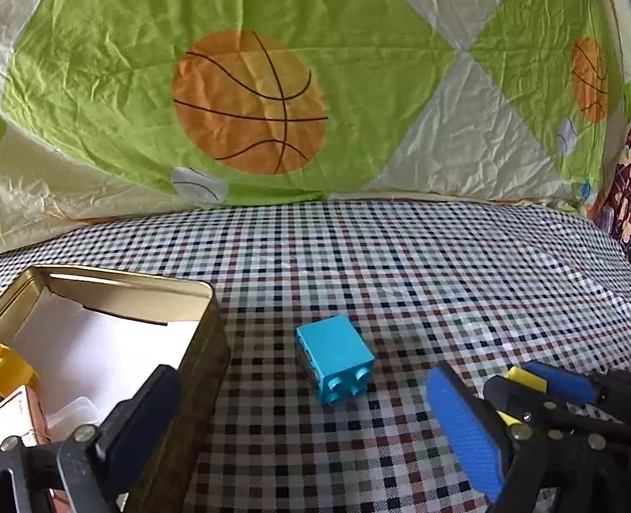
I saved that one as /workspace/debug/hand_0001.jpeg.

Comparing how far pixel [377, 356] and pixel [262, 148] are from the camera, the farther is pixel [262, 148].
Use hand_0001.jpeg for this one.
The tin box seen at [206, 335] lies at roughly 15.0 centimeters from the camera.
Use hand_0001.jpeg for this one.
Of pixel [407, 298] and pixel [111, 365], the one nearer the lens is pixel [111, 365].
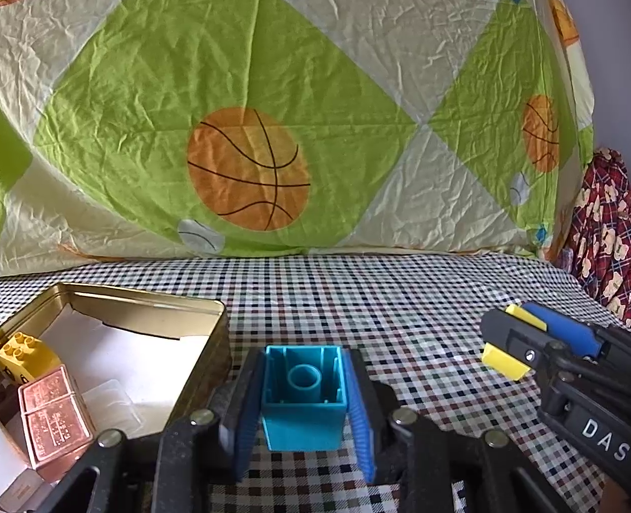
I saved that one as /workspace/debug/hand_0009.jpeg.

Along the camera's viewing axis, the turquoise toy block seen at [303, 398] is 11.4 centimeters out.
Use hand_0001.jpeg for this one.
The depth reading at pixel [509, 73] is 29.5 centimeters.
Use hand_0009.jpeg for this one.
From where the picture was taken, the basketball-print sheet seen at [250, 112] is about 34.0 centimeters away.
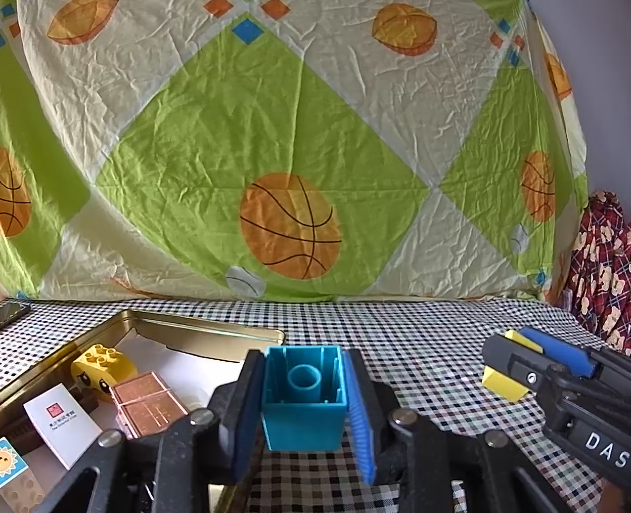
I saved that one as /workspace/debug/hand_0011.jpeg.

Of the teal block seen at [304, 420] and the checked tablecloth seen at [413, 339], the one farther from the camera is the checked tablecloth.
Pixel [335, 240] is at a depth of 47.6 centimeters.
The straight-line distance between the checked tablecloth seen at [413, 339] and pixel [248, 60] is 47.1 centimeters.
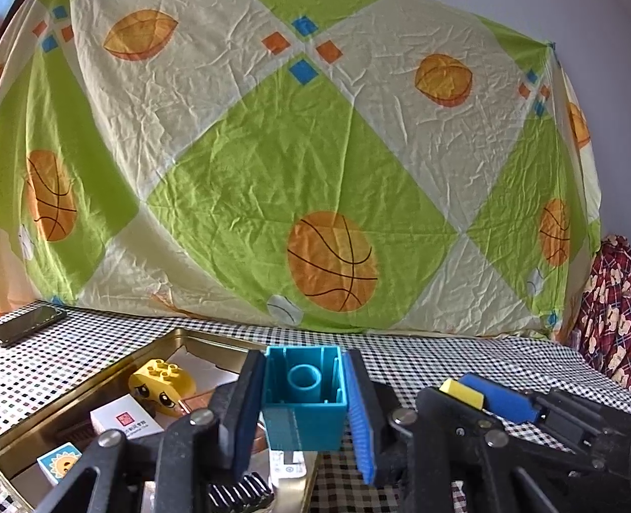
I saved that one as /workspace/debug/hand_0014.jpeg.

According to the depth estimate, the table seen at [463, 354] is 49.5 centimeters from the camera.
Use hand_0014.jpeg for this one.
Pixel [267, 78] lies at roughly 43.6 centimeters from the camera.
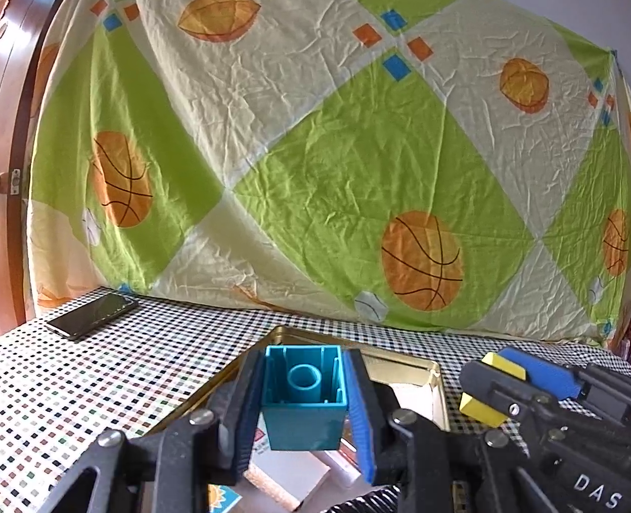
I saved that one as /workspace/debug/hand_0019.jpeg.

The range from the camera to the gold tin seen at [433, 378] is 30.1 centimeters.
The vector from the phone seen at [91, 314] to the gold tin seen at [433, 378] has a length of 47.7 centimeters.
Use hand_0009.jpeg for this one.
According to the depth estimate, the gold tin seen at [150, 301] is 23.7 centimeters from the camera.
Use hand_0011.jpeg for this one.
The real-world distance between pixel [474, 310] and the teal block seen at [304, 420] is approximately 50.6 centimeters.
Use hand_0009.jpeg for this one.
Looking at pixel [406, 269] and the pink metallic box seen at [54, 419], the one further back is pixel [406, 269].
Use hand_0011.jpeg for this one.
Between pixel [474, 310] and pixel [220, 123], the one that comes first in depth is pixel [220, 123].
